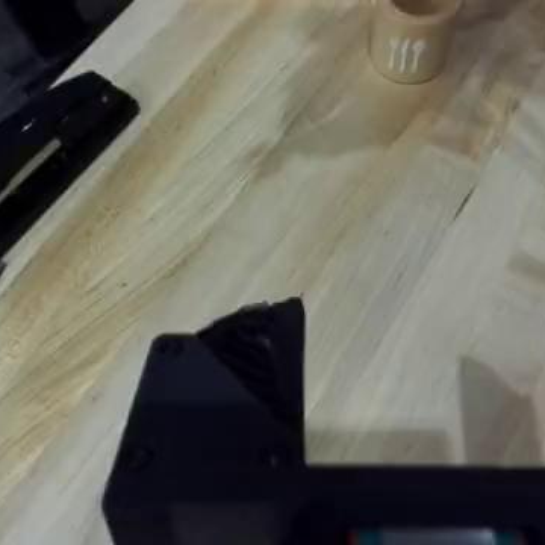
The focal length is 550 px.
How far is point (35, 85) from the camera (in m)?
1.45
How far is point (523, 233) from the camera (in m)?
0.37
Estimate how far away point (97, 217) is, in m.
0.38
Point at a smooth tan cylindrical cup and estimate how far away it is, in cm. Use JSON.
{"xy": [412, 24], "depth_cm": 36.9}
